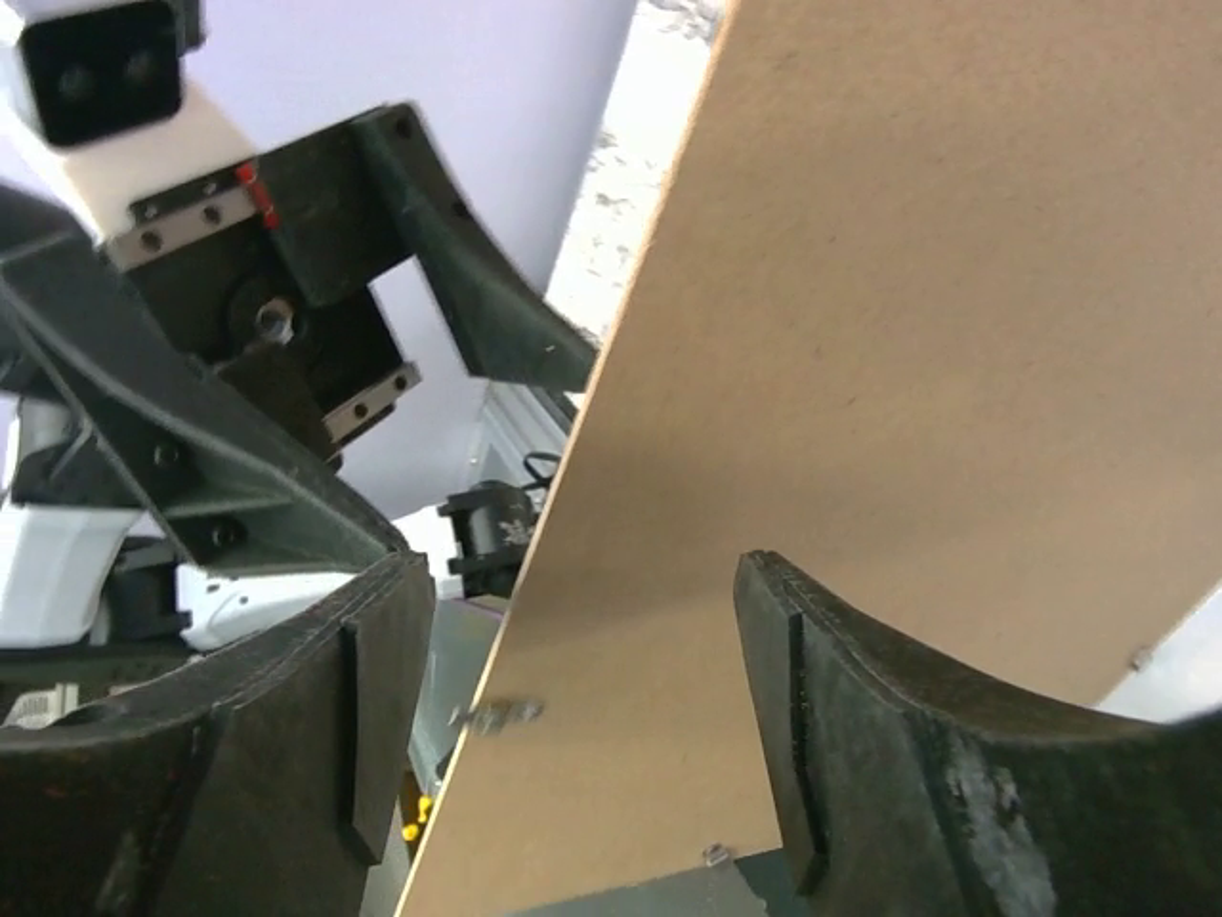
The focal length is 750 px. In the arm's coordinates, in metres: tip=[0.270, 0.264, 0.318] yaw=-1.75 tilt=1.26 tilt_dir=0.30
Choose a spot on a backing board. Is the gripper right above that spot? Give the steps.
Backing board: pixel (913, 352)
Where the gripper would land: (856, 559)
Error right in the image ≈ 0.037 m
Error up in the image ≈ 0.043 m
Image right, in the arm's axes = (cos(yaw), sin(yaw)) = (cos(-1.75), sin(-1.75)) = (-0.178, -0.984)
Image up, in the arm's axes = (-sin(yaw), cos(yaw)) = (0.984, -0.178)
Move = error right × image right + error up × image up = 0.037 × (-0.178, -0.984) + 0.043 × (0.984, -0.178) = (0.036, -0.044) m
New position = tip + move = (0.270, 0.264) + (0.036, -0.044) = (0.306, 0.220) m
Distance to move = √(0.036² + (-0.044)²) = 0.057 m
Lined up (within 0.02 m)? 0.057 ≥ 0.02, so no
